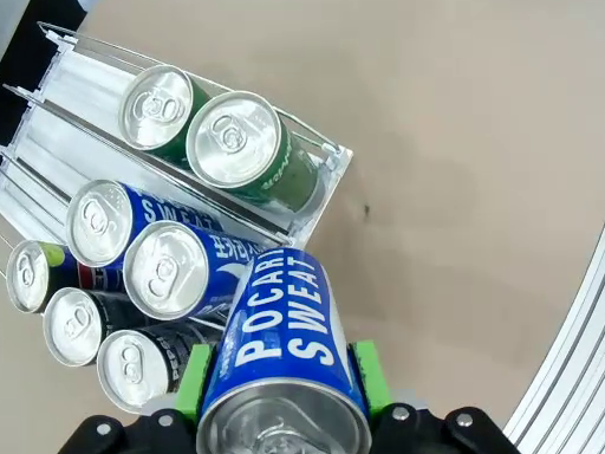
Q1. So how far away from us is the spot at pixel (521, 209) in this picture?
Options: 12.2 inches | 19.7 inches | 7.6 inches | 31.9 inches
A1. 12.2 inches

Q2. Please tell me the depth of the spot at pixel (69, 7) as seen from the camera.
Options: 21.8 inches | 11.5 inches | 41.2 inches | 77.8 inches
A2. 21.8 inches

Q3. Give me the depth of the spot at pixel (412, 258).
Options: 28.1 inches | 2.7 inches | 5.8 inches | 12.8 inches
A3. 12.8 inches

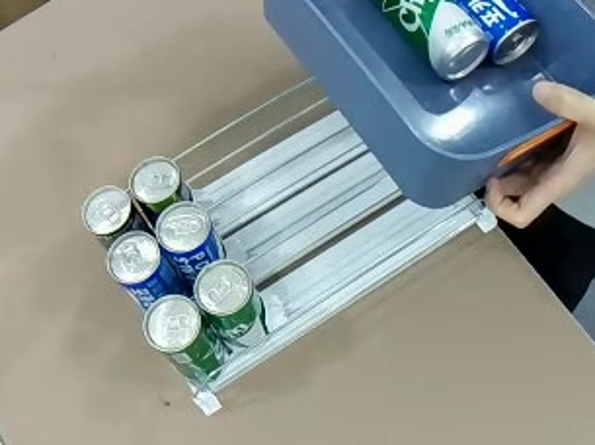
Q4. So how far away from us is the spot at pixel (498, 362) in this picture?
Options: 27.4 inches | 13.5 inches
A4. 27.4 inches

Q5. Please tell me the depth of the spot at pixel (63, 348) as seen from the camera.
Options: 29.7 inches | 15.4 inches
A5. 29.7 inches

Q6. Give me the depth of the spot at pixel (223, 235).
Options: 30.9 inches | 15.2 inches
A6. 30.9 inches

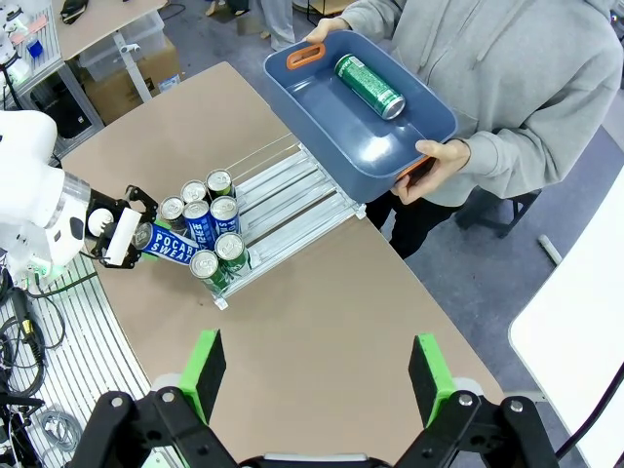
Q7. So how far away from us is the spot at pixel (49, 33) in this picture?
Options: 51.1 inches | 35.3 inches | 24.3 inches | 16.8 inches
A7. 51.1 inches

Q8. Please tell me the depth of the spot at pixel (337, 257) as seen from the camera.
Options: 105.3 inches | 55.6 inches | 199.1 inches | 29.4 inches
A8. 29.4 inches

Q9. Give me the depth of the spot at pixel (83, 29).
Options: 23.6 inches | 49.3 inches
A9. 49.3 inches

